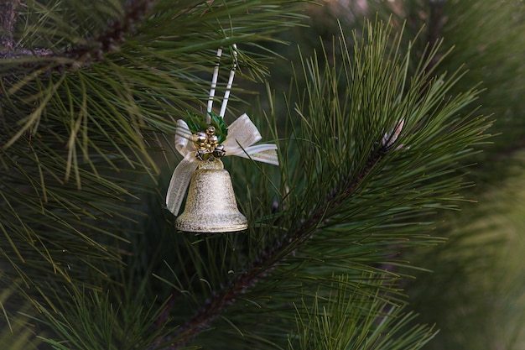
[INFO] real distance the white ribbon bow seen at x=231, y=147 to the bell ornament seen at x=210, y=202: 4 cm.
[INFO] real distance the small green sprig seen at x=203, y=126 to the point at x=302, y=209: 9 cm.
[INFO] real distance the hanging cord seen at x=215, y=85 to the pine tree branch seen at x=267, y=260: 13 cm.
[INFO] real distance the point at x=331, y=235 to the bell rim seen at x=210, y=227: 9 cm.
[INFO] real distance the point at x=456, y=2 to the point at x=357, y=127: 20 cm.
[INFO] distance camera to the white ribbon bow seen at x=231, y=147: 64 cm.
